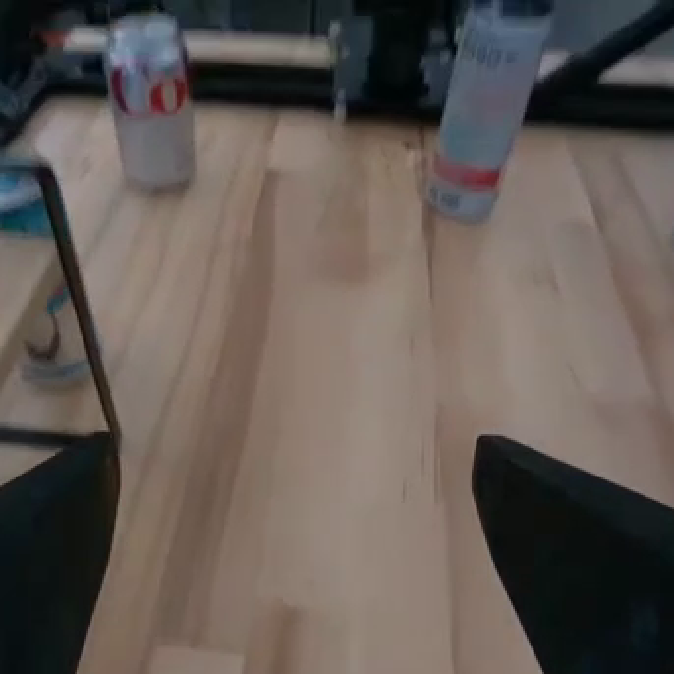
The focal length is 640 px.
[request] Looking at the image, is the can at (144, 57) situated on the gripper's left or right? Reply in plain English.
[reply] The can at (144, 57) lies to the gripper's left.
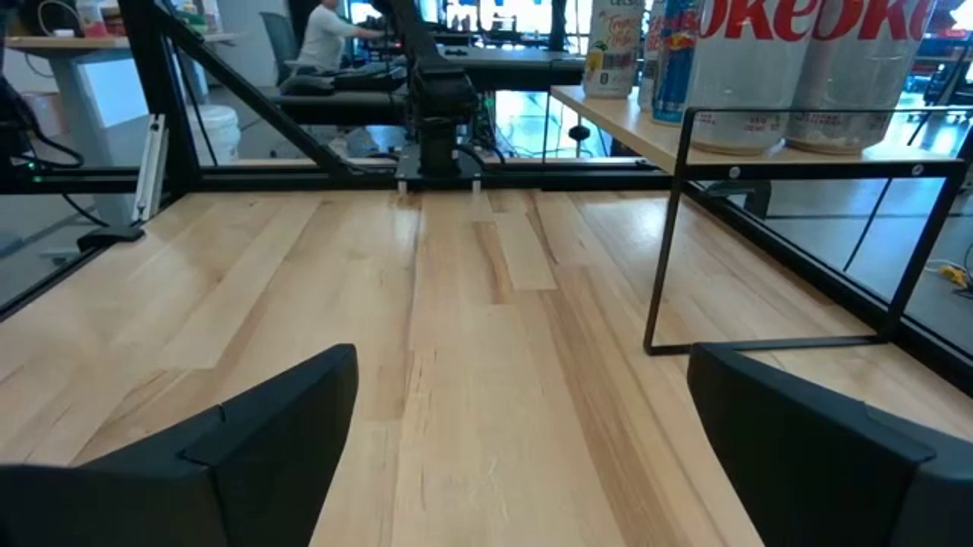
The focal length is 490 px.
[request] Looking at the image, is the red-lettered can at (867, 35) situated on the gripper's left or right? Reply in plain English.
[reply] The red-lettered can at (867, 35) lies to the gripper's right.
